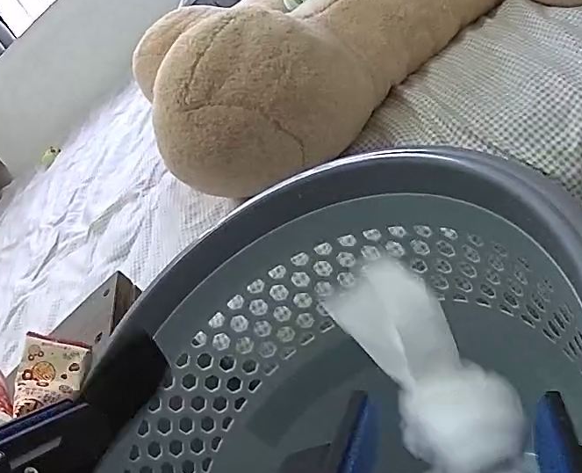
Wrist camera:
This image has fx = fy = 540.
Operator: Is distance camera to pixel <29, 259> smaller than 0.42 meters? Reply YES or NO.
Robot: NO
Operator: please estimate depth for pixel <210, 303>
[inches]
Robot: 11.4 inches
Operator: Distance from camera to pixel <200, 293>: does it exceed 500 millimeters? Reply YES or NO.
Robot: NO
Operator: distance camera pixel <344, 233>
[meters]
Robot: 0.265 meters
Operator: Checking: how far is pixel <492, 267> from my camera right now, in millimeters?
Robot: 218 millimeters
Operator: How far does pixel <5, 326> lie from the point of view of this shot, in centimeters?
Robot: 85.6 centimeters
